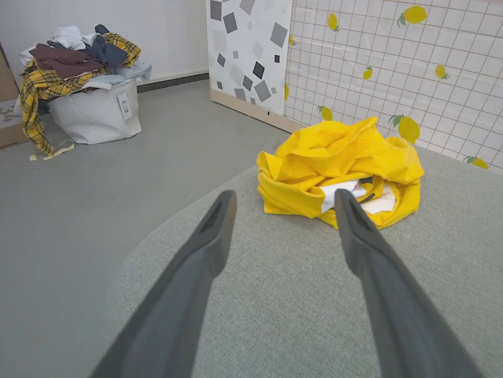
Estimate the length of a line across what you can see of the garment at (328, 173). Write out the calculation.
Real size ~ 20.7 cm
Edges: (258, 177), (423, 170)
Size in pixels = sqrt((423 - 258)**2 + (177 - 170)**2) = 165 px
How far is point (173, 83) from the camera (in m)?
1.818
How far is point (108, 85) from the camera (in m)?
0.995
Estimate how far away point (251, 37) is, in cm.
118.9
